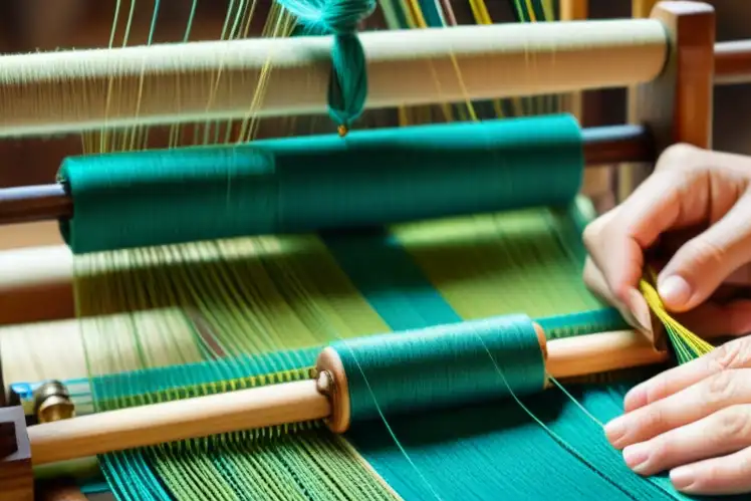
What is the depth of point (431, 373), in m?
1.096
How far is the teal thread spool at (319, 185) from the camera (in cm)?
118.8
